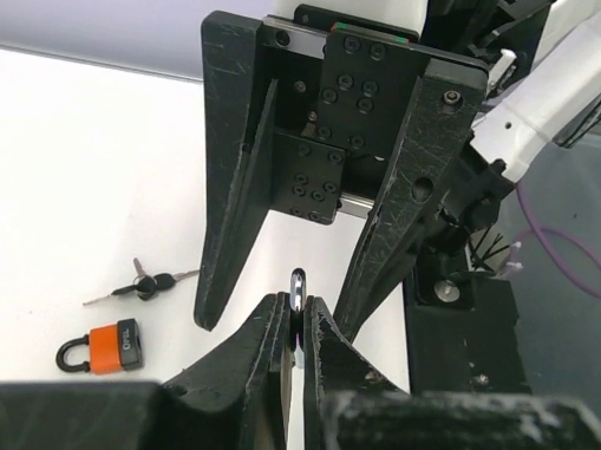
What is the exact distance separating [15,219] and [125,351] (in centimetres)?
21.6

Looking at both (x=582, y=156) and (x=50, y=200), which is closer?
(x=50, y=200)

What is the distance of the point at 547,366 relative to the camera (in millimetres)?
497

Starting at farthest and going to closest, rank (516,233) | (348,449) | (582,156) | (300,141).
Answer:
(582,156) > (516,233) > (300,141) > (348,449)

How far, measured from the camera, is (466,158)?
1.518 ft

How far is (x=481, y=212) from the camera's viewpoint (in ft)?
1.558

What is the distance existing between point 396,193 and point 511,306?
0.438 meters

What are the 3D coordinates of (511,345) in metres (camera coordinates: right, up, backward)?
(0.238, -0.136, -0.505)

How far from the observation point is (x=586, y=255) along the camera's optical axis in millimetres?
615

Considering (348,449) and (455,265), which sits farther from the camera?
(455,265)

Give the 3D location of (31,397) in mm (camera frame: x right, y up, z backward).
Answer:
(-20, -13, -34)

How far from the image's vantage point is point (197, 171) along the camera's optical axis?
1.957ft

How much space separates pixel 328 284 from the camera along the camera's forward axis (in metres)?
0.522

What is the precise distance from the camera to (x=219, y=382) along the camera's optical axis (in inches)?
3.05

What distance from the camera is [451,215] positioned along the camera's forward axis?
0.496 meters

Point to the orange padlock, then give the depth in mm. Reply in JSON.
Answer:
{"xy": [117, 347], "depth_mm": 416}

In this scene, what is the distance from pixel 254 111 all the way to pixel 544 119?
0.342 m

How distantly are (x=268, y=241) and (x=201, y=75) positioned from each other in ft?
1.180
